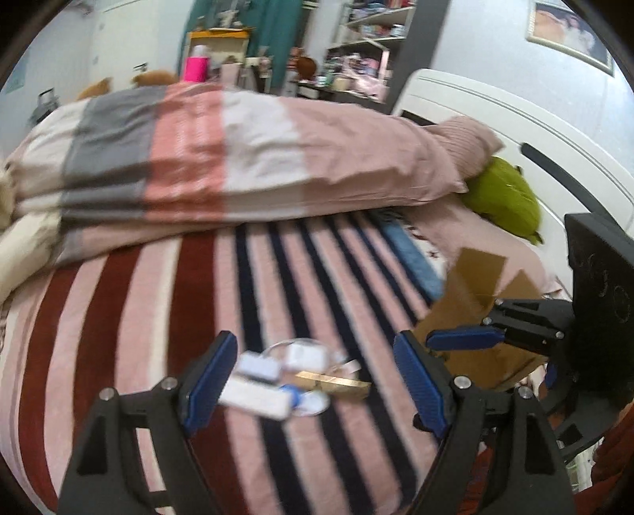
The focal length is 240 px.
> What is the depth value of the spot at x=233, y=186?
418mm
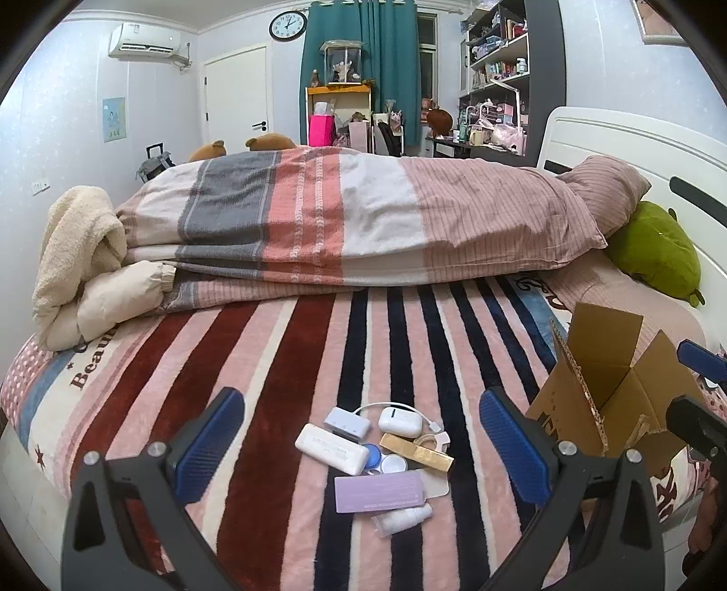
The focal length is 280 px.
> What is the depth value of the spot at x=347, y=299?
551mm
